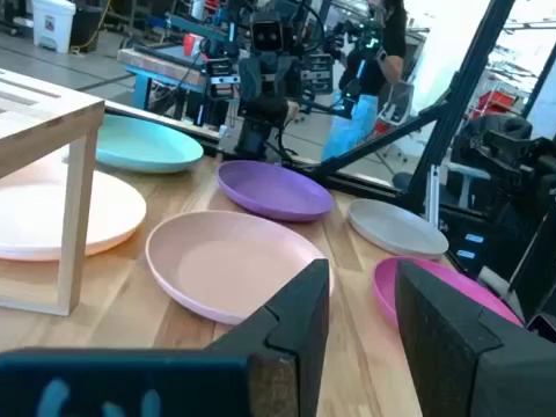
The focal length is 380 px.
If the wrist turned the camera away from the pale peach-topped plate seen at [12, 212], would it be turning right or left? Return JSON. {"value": "right"}
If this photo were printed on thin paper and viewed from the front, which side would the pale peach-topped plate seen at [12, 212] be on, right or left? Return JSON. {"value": "left"}
